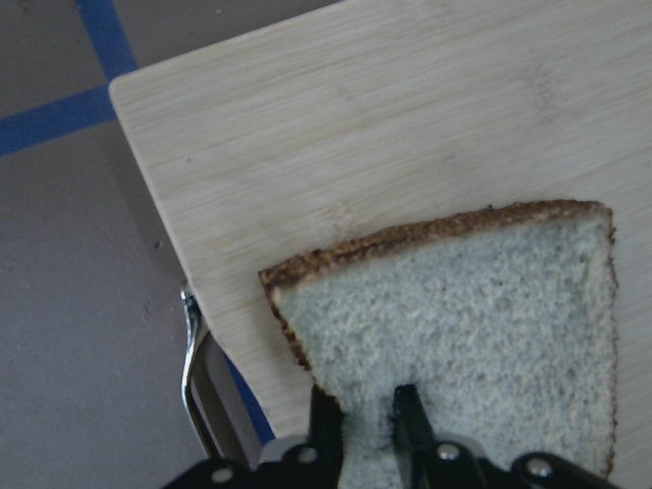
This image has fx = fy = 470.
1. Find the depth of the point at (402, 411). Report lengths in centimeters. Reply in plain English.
Approximately 13.9 cm.
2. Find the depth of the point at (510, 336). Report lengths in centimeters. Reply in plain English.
Approximately 14.5 cm.
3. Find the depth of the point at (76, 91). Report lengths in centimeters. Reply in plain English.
Approximately 13.9 cm.
